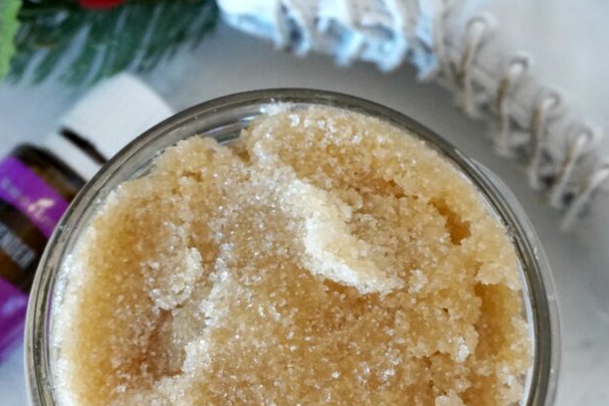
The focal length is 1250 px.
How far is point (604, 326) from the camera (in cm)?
24.4
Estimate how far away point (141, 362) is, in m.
0.19
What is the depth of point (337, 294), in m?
0.19
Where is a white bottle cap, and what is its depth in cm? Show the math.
Location: (105, 122)
Opposite edges: (57, 156), (151, 90)
Size in the image = sqrt((151 - 57)^2 + (156 - 90)^2) = 115 px
Actual size ≈ 2.2 cm
Distance from the camera = focal length * actual size / size in the image = 1250 * 2.2 / 115 = 23.9 cm
